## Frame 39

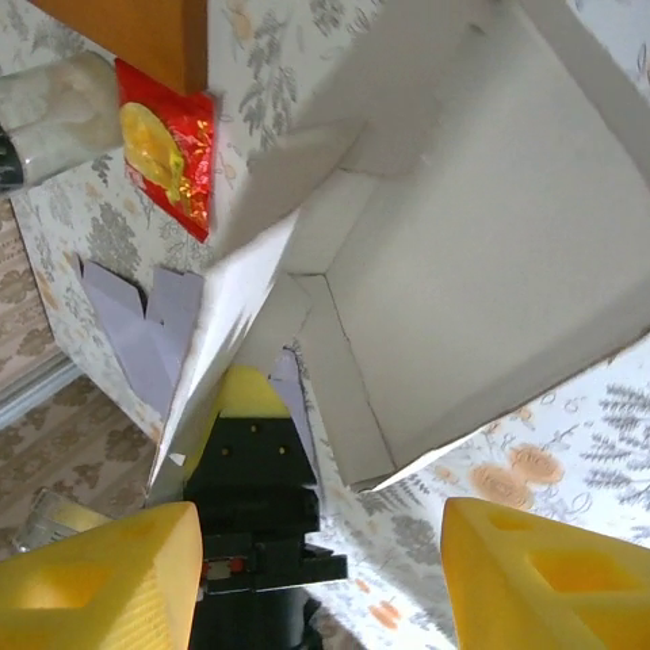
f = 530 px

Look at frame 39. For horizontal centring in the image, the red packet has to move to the right.
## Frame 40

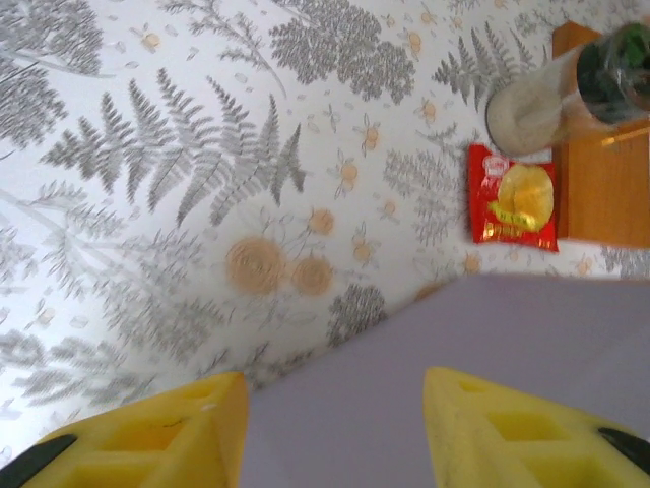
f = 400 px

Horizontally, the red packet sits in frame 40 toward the right.
